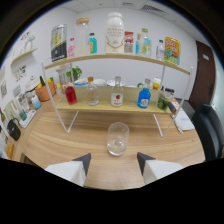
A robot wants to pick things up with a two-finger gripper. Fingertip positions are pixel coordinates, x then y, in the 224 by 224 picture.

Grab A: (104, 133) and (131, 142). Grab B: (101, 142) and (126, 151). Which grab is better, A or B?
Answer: A

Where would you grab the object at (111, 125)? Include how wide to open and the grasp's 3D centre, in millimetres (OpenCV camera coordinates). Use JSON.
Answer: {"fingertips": [[105, 135], [131, 138]], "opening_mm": 83, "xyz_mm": [19, 75, 262]}

